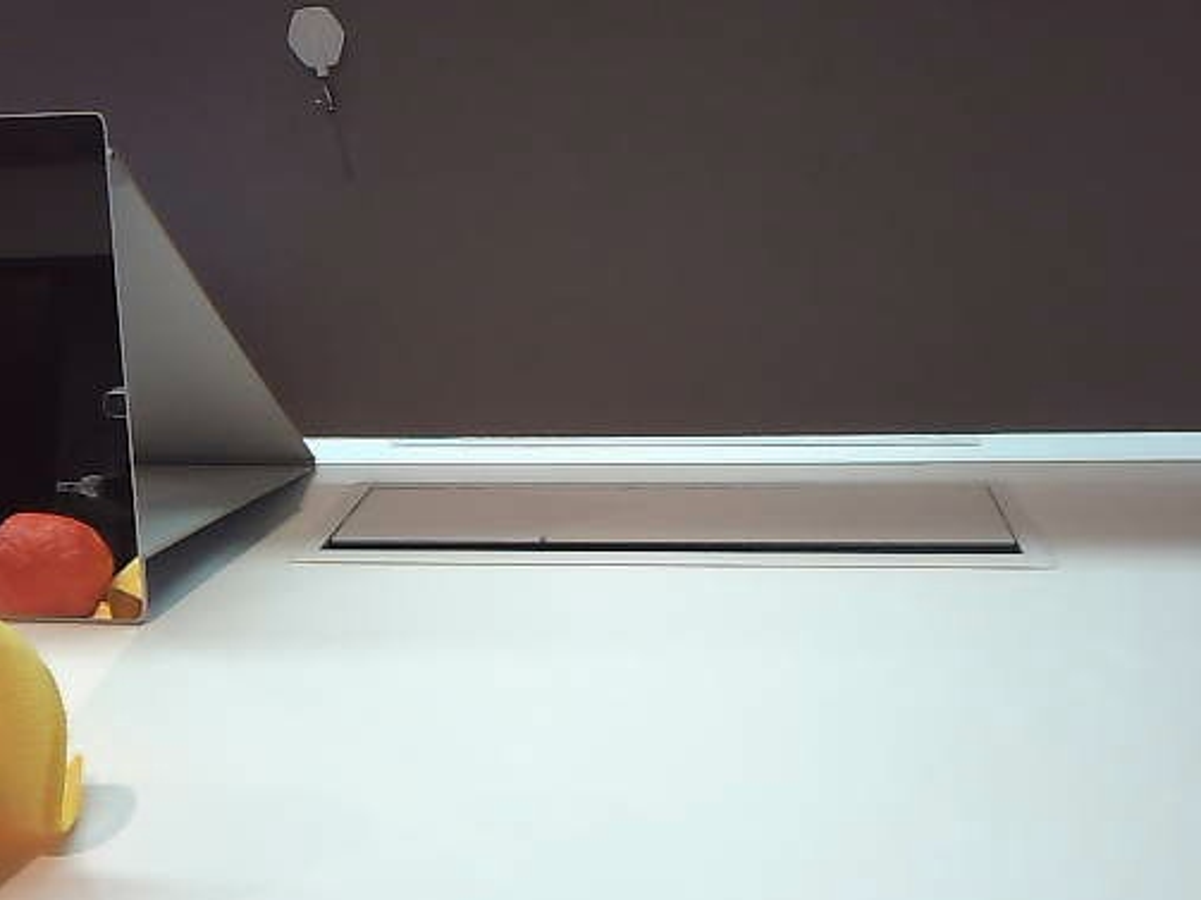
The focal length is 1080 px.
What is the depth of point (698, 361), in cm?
66.2
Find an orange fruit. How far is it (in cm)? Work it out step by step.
Pixel: (48, 566)
Opposite edges: (46, 514), (46, 617)
Size in the image = 617 - 514 = 103 px
Real size ≈ 5.0 cm
Distance from the camera = focal length × real size / size in the image = 1080 × 5.0 / 103 = 52.4 cm
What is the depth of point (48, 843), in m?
0.373
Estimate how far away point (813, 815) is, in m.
0.370
